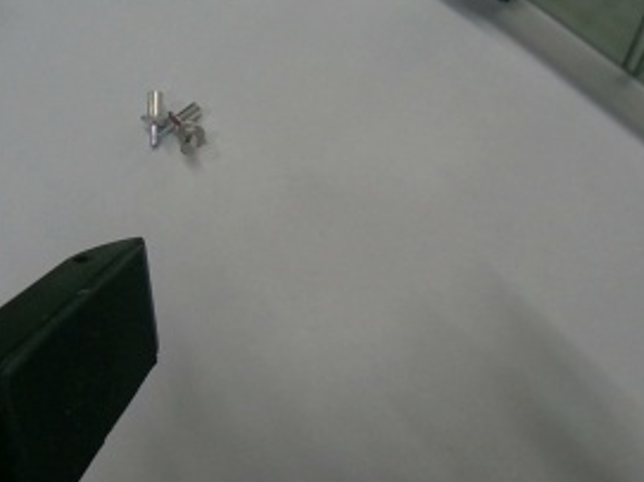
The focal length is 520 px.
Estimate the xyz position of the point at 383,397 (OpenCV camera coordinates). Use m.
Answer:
(0.016, 0.041, 0.135)

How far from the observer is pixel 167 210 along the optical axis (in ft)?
0.565

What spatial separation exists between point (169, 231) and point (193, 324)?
0.107ft

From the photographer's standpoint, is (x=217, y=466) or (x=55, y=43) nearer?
(x=217, y=466)

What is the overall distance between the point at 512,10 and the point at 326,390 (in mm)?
138

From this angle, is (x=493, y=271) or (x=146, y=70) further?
(x=146, y=70)

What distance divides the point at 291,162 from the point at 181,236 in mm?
42

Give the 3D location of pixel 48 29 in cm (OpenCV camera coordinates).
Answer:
(-11.2, -8.7, 21.7)

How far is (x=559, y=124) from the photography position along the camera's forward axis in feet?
0.497

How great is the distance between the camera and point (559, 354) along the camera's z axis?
0.129 meters

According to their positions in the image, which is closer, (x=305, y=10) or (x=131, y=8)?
(x=305, y=10)

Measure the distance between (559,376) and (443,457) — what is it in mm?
36

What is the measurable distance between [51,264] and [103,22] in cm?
10.3

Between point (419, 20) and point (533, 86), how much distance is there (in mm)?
48

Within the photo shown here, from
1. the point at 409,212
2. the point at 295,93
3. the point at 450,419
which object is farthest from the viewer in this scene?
the point at 295,93

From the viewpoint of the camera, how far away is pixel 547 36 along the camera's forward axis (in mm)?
163

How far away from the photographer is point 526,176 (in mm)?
148

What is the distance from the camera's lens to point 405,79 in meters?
0.170

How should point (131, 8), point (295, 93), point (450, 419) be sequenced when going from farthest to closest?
point (131, 8) > point (295, 93) > point (450, 419)

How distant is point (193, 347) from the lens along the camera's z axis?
0.153 metres

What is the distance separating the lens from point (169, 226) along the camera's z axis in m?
0.170

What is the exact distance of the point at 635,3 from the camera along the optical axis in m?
0.129

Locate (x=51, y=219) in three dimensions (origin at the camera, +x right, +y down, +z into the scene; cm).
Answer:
(-9.2, -0.7, 18.2)
